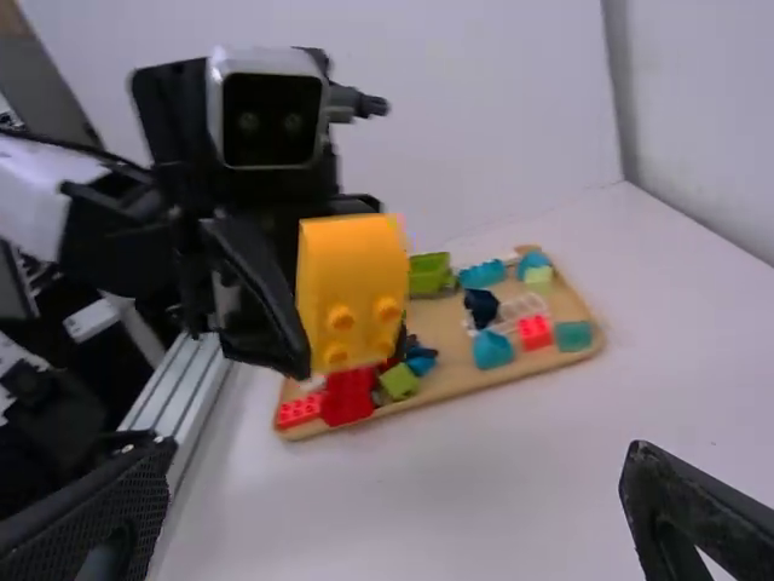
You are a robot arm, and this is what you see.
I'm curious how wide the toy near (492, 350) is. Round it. Approximately 0.04 m
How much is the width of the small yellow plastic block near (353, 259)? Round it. Approximately 0.04 m
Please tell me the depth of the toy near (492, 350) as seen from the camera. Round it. Approximately 0.50 m
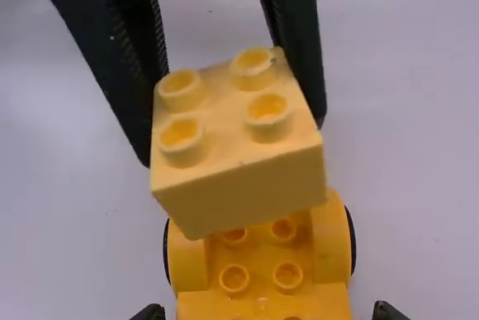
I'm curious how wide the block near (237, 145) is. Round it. Approximately 0.03 m
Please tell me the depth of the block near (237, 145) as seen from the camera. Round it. Approximately 0.06 m
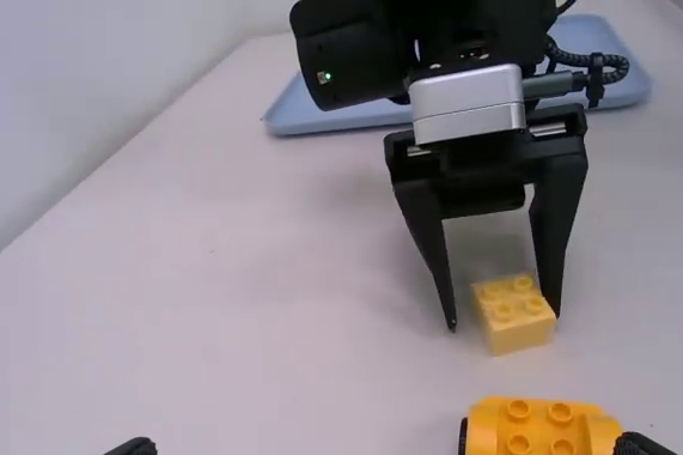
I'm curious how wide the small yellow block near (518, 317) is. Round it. Approximately 0.03 m
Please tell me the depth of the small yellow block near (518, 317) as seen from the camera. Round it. Approximately 0.23 m
